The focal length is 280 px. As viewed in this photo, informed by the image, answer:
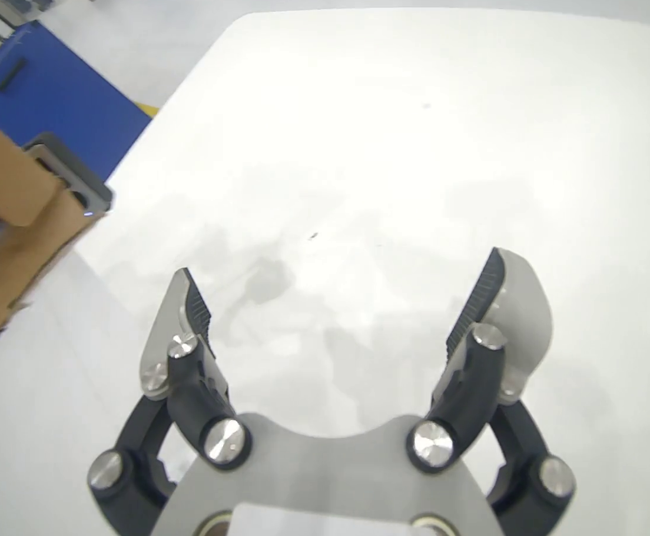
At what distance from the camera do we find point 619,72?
0.845 ft

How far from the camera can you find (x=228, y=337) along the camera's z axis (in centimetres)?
31.5

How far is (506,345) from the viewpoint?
0.251 feet

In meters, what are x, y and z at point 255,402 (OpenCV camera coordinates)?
(-0.066, 0.130, 0.281)

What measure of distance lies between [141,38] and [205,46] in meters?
1.189

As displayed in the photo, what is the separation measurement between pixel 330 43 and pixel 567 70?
1.084ft

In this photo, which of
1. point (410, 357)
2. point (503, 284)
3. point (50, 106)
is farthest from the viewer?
point (50, 106)

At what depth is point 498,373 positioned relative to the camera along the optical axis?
6.8 cm

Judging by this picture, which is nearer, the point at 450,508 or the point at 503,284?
the point at 450,508

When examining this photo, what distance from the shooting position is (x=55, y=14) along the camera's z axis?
141.20 inches

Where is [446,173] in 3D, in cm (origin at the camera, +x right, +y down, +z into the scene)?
(12.9, -10.0, 28.9)

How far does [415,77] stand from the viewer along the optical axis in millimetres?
345

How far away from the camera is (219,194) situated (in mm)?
395

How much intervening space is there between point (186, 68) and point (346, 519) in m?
2.646

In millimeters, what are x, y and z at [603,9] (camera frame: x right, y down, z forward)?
(1163, -1072, 984)

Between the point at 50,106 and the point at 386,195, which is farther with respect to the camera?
the point at 50,106

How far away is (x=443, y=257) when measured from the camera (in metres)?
0.264

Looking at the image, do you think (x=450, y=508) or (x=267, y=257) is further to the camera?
(x=267, y=257)

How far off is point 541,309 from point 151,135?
2.136 ft

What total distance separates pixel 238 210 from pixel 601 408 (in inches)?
15.64

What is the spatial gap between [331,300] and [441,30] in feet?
1.290

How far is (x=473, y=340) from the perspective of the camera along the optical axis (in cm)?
7.4

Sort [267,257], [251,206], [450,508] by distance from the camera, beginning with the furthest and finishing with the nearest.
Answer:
[251,206] → [267,257] → [450,508]
